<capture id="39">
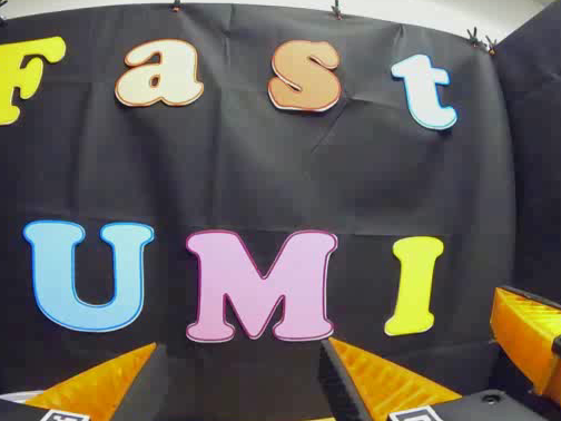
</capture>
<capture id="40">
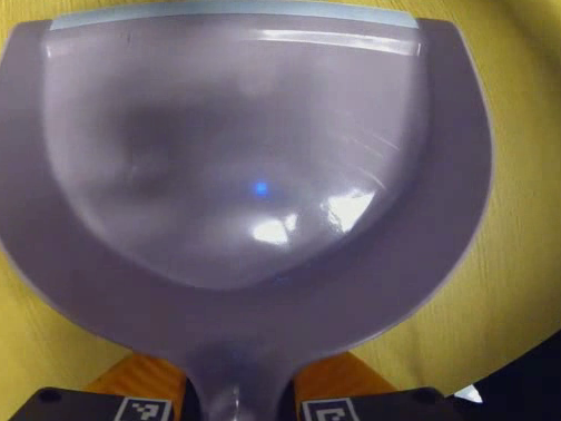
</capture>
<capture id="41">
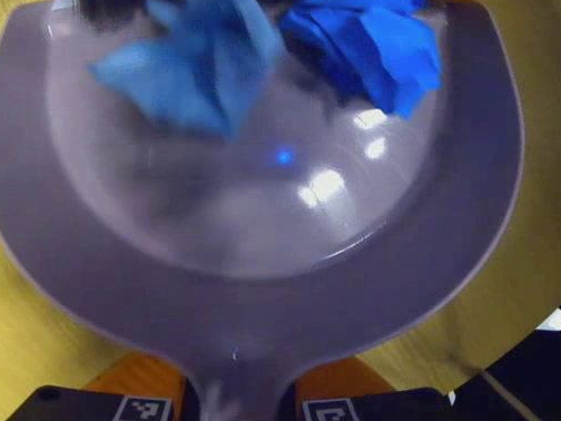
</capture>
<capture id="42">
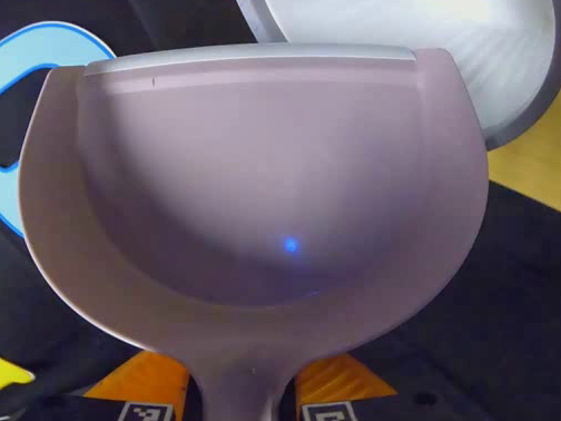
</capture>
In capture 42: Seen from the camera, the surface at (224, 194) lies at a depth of 15.2 centimeters.
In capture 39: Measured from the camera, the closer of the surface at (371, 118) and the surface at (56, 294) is the surface at (56, 294).
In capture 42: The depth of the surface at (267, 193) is 15.3 centimeters.
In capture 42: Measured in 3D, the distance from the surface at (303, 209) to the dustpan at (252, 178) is 2.6 centimeters.
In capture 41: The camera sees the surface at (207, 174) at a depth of 15.0 centimeters.
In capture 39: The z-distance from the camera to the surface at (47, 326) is 66.5 centimeters.
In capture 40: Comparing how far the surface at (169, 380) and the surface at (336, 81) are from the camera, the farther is the surface at (336, 81).
